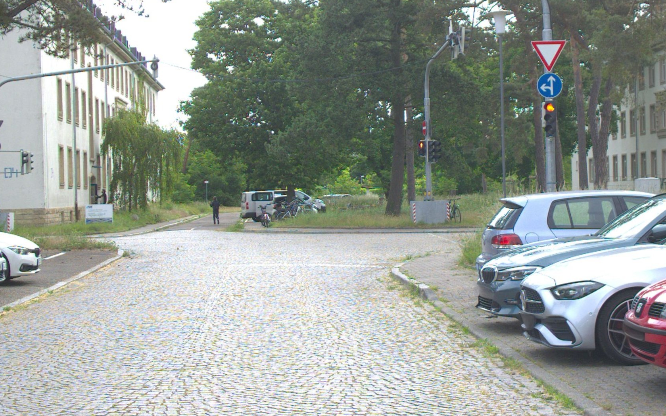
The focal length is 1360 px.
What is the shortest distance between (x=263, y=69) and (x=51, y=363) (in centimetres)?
5955

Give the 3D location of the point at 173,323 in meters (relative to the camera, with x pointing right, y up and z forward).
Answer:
(-1.87, -1.34, 15.94)

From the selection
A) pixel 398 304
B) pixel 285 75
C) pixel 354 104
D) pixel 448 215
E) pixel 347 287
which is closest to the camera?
pixel 398 304

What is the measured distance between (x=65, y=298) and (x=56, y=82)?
150ft

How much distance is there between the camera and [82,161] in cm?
7355

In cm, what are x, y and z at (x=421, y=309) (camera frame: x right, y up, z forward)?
(118, -135, 1811)

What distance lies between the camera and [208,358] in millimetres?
12343

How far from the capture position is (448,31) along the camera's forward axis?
56.9 metres

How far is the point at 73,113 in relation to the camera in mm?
70639

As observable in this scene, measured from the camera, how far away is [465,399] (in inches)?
400

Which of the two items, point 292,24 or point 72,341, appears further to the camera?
point 292,24

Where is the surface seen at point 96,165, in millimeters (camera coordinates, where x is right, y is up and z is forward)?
(-13581, 2427, 78031)

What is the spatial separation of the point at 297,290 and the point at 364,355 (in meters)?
8.57

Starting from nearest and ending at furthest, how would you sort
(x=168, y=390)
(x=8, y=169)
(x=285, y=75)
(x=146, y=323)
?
(x=168, y=390) < (x=146, y=323) < (x=8, y=169) < (x=285, y=75)

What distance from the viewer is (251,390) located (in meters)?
10.4

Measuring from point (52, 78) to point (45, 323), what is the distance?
49.8m

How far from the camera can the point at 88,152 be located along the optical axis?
74.5 metres

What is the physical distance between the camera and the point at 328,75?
61350mm

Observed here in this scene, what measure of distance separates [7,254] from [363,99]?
4117 cm

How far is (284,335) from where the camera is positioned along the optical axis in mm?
14445

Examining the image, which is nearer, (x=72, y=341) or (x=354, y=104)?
(x=72, y=341)

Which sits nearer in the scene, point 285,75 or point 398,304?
point 398,304

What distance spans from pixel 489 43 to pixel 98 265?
2690 centimetres
